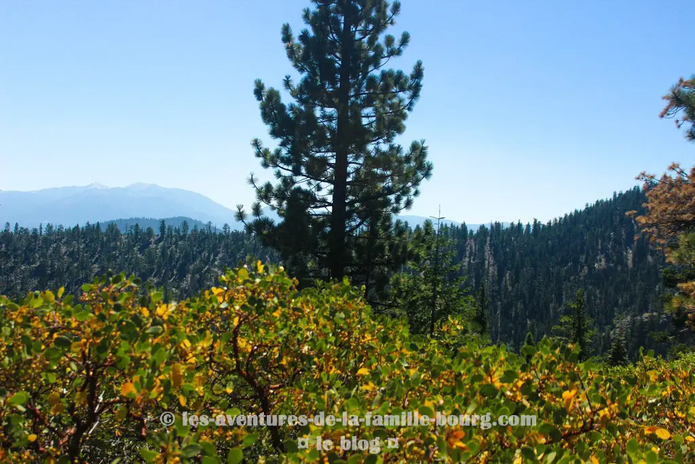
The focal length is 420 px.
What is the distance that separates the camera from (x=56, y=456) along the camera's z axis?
1828mm

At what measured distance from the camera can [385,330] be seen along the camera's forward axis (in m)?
3.55

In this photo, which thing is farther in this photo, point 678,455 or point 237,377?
point 237,377

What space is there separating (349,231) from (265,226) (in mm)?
2642

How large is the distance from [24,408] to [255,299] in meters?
1.11

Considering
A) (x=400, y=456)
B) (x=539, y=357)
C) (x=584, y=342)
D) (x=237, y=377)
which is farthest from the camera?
(x=584, y=342)

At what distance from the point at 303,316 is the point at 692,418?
279 cm

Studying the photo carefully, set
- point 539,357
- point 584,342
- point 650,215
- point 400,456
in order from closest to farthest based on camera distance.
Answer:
point 400,456 < point 539,357 < point 650,215 < point 584,342

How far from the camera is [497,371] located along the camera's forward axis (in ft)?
7.07

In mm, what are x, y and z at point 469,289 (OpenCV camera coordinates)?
(4960, 2321, 16922)

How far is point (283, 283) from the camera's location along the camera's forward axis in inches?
109

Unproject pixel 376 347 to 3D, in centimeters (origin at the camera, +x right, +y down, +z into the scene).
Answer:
(21, 83, 301)

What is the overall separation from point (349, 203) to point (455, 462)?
1171 centimetres

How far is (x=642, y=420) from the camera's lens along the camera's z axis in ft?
8.45

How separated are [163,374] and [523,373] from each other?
1.73 m

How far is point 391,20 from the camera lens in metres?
13.4

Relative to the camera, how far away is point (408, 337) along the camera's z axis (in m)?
3.43

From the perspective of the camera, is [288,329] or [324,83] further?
[324,83]

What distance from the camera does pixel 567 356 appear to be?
207 cm

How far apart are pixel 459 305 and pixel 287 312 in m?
15.6

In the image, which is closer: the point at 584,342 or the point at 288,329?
the point at 288,329

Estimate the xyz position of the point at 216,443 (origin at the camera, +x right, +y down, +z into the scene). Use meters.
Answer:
(-0.68, 1.09, 2.15)

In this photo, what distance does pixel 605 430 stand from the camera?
2.44m
